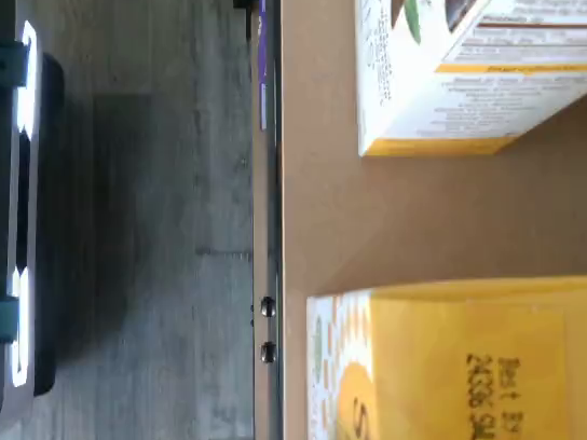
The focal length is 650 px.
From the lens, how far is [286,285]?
0.240 metres

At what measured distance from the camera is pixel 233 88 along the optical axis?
0.996m

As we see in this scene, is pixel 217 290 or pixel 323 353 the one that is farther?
pixel 217 290

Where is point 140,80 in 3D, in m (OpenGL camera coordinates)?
(-0.228, 0.208, -0.986)

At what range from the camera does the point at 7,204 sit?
2.042ft

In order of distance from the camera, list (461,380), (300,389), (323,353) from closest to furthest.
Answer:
(461,380) < (323,353) < (300,389)

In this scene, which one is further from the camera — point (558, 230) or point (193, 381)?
point (193, 381)

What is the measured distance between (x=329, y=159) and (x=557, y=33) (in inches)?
4.65

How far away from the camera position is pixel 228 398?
0.931 meters

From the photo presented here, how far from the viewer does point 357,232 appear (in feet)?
0.798

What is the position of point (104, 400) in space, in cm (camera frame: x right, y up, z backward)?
(-26.7, -25.5, -91.9)

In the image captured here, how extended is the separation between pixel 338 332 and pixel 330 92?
0.430 feet

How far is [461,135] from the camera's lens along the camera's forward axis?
0.218 m

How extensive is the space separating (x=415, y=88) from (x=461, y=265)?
95mm

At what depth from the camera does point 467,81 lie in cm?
16.4

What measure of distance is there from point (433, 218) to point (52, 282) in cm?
78.5

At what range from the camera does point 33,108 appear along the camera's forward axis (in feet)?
2.258

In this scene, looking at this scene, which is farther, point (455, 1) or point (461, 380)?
point (455, 1)

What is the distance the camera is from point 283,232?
243 mm

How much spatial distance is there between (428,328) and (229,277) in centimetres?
86.0

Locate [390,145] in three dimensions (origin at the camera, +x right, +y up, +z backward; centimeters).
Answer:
(3.4, 2.6, -22.8)

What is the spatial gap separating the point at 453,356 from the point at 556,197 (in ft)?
0.543

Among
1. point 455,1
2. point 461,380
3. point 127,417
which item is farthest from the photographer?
point 127,417
